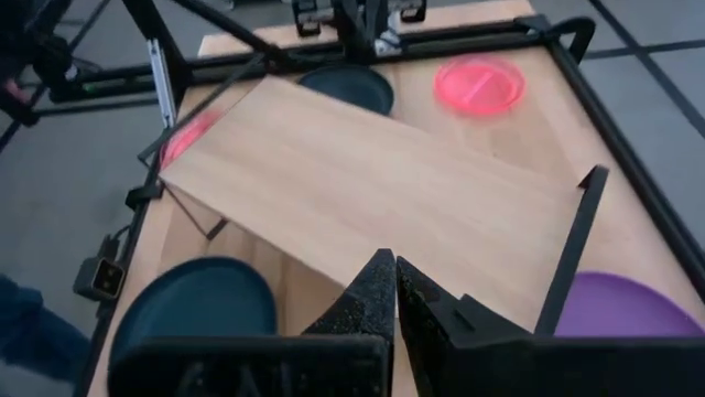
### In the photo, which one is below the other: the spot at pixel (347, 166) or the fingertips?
the fingertips

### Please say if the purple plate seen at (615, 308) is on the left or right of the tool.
right

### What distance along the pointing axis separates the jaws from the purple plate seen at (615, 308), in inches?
9

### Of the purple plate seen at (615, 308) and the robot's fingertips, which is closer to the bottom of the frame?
the purple plate seen at (615, 308)

